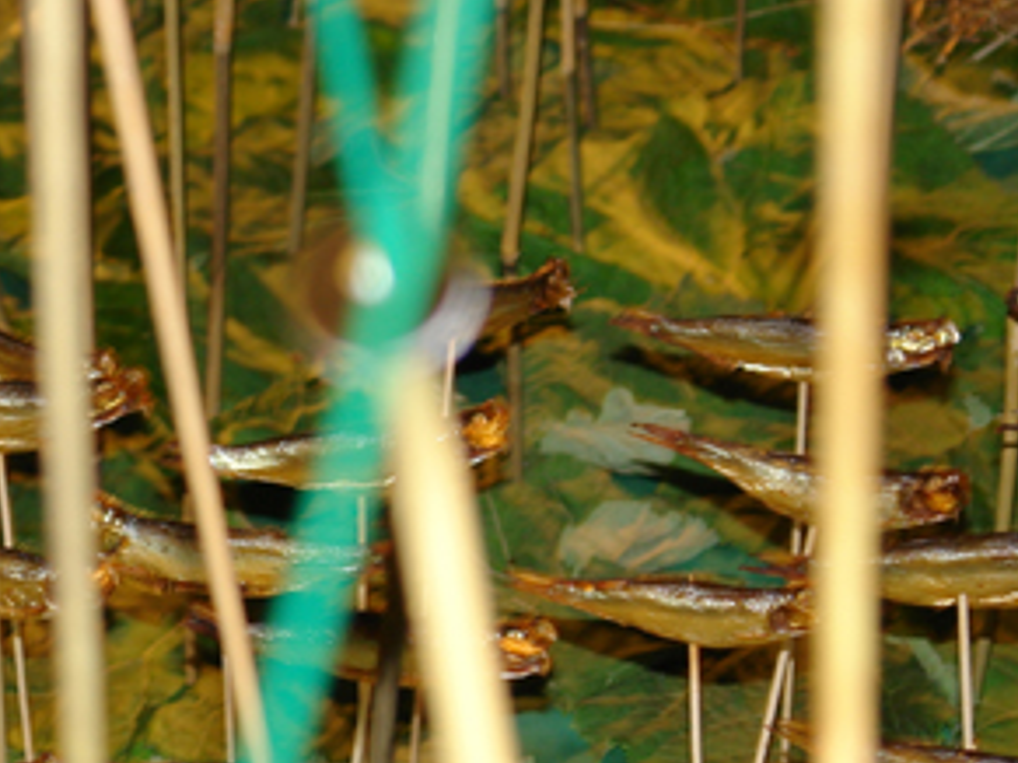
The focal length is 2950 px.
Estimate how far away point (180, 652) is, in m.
1.095
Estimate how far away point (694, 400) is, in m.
1.107
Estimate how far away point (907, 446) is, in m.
1.086
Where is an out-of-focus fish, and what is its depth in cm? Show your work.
Position in the image: (788, 341)
Edges: (613, 323), (953, 348)
Apparent size = √((953 − 613)² + (348 − 323)²) = 341 px
Physical size ≈ 10.5 cm
Distance = focal length × physical size ÷ apparent size = 2950 × 10.5 ÷ 341 = 90.8 cm
